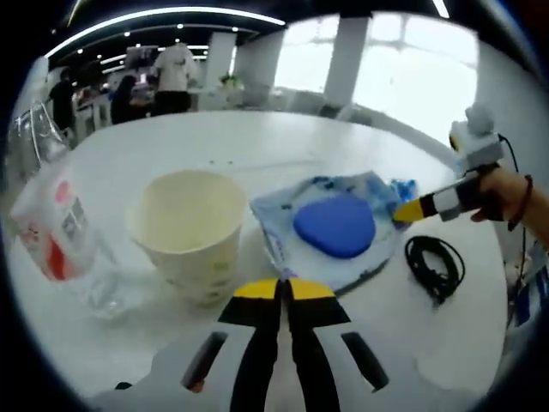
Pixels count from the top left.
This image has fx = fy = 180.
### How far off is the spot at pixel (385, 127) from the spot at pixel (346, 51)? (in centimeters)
144.8 centimeters.

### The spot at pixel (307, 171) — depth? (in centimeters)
32.9 centimeters.

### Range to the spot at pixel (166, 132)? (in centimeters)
41.8 centimeters.

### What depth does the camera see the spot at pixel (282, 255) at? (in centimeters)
14.2 centimeters.

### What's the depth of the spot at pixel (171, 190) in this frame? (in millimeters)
102 millimeters.

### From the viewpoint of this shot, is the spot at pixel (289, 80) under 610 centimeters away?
Yes.

